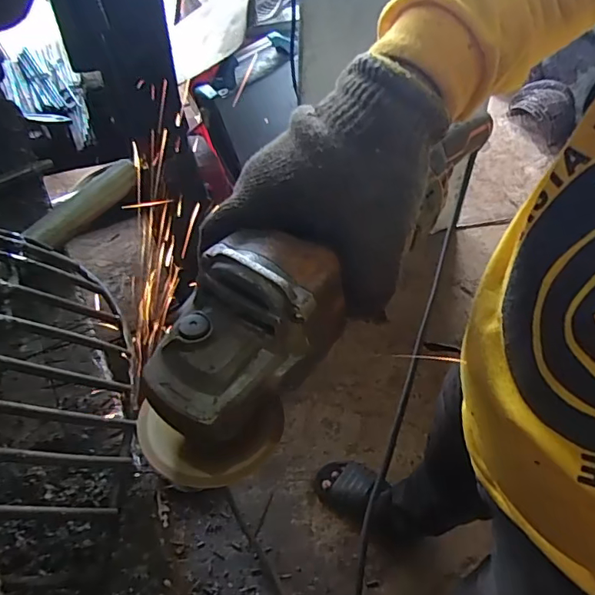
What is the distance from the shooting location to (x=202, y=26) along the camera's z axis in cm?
143.0

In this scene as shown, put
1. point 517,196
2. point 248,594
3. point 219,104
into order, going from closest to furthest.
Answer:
1. point 248,594
2. point 219,104
3. point 517,196

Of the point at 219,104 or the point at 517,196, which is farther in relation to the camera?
the point at 517,196

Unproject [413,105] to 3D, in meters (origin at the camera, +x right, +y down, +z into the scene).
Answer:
(0.056, -0.093, 0.243)

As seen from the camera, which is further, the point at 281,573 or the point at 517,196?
the point at 517,196

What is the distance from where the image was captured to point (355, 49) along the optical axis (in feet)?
3.910

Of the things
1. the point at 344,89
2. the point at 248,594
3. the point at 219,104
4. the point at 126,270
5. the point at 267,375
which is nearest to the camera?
the point at 267,375

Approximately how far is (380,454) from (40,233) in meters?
1.020

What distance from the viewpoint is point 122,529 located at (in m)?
0.245

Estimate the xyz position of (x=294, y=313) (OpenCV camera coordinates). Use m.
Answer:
(-0.001, 0.007, 0.225)

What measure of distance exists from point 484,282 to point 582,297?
0.253 ft

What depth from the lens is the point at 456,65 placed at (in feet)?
0.838

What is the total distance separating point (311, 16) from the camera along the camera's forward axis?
111.2 cm

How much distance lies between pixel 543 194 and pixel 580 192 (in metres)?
0.021

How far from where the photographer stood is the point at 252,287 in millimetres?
227

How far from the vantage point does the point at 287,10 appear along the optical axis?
1443 millimetres

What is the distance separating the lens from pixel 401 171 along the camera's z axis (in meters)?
0.244

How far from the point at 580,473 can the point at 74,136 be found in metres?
1.304

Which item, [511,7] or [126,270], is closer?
[511,7]

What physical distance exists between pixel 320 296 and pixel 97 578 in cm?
16.4

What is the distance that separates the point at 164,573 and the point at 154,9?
1096 mm

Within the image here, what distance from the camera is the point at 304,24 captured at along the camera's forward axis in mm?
1111

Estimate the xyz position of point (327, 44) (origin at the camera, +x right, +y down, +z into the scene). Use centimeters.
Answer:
(6.8, -58.2, 115.3)
